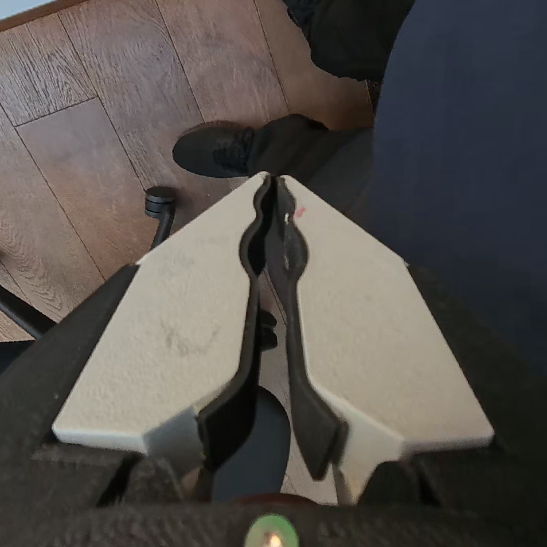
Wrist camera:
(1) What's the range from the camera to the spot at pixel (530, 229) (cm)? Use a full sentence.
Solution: The distance between the lens and the spot at pixel (530, 229) is 13.6 cm.
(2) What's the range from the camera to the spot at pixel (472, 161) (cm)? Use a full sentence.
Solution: The distance between the lens and the spot at pixel (472, 161) is 15.1 cm.
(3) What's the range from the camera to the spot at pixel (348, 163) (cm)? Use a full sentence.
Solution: The distance between the lens and the spot at pixel (348, 163) is 33.3 cm.
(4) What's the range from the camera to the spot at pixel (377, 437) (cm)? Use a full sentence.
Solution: The distance between the lens and the spot at pixel (377, 437) is 6.8 cm.
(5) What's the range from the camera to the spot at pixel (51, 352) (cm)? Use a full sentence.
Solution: The distance between the lens and the spot at pixel (51, 352) is 7.9 cm.
